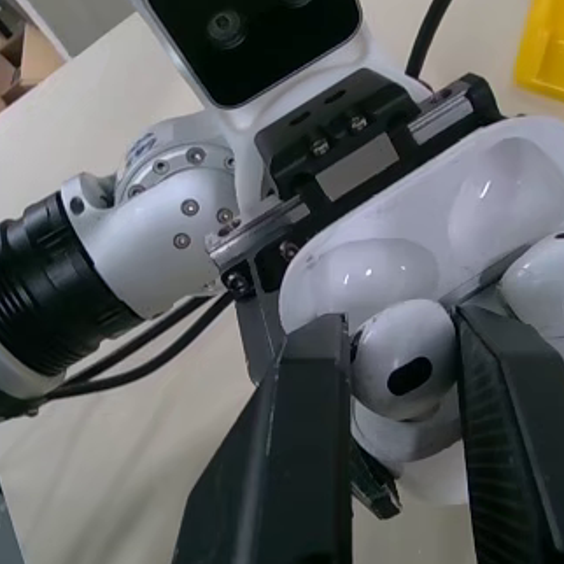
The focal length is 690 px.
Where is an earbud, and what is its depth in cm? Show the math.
Pixel: (405, 345)
Edge pixels: (404, 302), (404, 419)
Apparent size = 419 - 302 = 117 px
True size ≈ 1.8 cm
Distance from the camera = focal length × true size / apparent size = 690 × 1.8 / 117 = 10.6 cm
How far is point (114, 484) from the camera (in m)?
0.352
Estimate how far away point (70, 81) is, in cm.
73.1
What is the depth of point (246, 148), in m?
0.172
